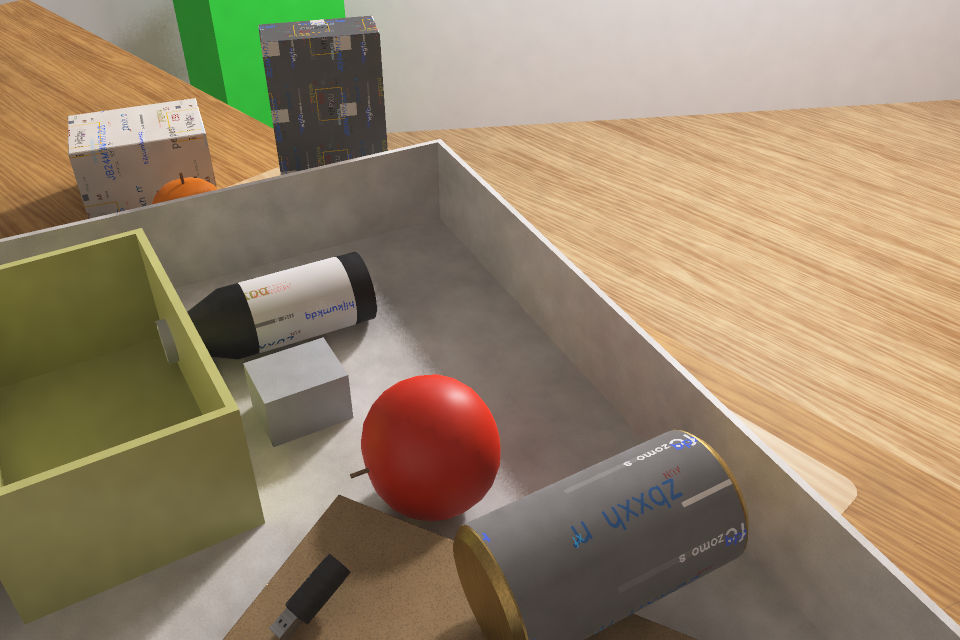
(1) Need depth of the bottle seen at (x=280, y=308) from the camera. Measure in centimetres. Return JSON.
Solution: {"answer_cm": 58.7}
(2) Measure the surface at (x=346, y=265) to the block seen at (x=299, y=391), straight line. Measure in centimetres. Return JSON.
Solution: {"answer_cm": 11.7}
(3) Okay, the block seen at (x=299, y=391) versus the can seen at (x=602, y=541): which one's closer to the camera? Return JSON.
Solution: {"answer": "can"}
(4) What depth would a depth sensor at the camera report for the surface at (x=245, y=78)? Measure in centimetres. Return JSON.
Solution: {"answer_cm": 225.8}
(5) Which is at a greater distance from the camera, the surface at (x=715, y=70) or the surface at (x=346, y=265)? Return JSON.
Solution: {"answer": "surface at (x=715, y=70)"}
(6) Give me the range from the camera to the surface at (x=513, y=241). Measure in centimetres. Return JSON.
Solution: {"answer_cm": 63.7}
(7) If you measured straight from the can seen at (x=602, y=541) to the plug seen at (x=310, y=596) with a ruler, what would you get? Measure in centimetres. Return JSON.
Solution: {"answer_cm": 13.7}
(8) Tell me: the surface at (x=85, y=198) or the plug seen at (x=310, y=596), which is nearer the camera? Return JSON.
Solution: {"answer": "plug seen at (x=310, y=596)"}
